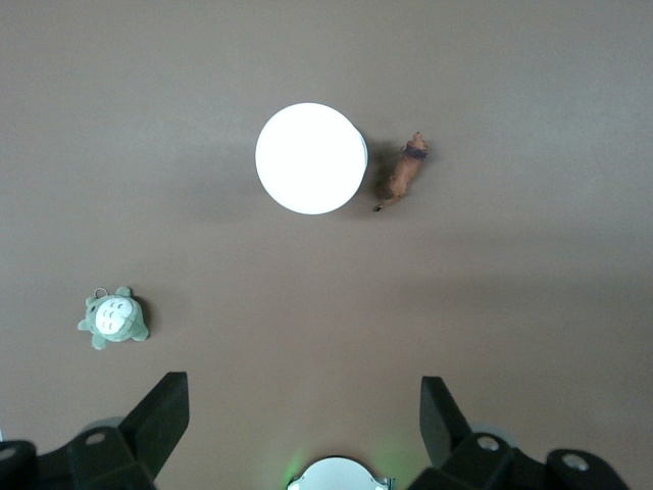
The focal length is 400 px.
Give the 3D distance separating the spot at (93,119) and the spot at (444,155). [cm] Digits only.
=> 57.1
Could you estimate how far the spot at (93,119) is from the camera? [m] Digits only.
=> 0.641
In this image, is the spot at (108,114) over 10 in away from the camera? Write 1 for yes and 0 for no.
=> 1
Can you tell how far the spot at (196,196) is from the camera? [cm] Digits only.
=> 65.6
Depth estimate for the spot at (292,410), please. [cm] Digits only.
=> 71.8
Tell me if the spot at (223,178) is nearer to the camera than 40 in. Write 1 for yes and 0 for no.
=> 1
